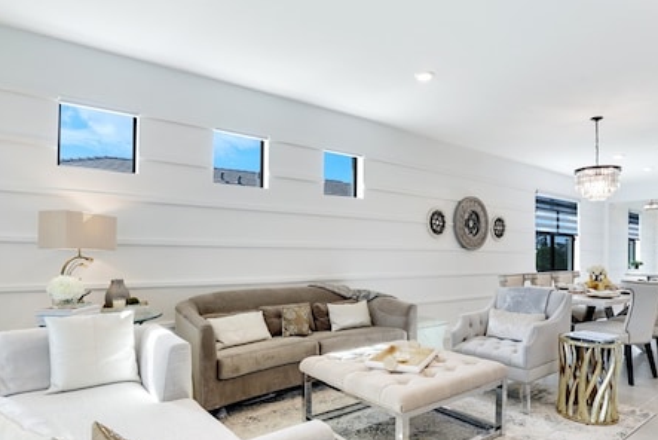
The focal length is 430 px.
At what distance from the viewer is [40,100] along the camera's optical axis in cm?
345

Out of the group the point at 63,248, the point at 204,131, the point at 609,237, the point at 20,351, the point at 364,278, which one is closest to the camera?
the point at 20,351

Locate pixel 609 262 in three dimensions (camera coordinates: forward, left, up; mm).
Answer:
(9057, -6265, -951)

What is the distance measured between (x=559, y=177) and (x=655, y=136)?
2.69 meters

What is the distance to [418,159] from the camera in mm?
5870

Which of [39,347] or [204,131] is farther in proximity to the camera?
[204,131]

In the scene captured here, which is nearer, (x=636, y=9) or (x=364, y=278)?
(x=636, y=9)

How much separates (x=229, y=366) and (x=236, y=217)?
165 centimetres

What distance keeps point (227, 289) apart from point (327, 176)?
5.80 feet

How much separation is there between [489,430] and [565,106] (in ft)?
11.6

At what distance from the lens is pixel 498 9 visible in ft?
9.30

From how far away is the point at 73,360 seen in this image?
7.80 feet

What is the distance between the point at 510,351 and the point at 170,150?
3.34 meters

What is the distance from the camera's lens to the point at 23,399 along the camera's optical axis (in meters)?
2.23

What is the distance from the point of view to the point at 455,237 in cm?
624

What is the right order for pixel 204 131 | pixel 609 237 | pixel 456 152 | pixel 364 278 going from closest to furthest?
pixel 204 131, pixel 364 278, pixel 456 152, pixel 609 237

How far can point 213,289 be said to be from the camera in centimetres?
409

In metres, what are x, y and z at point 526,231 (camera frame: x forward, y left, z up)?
(7.42, -3.55, -0.21)

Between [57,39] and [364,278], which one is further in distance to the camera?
[364,278]

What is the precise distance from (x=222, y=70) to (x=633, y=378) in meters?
4.75

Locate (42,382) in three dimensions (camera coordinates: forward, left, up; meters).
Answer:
(2.41, 1.59, -0.91)

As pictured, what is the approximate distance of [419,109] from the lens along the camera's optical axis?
191 inches

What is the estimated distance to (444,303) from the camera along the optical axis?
19.9 ft
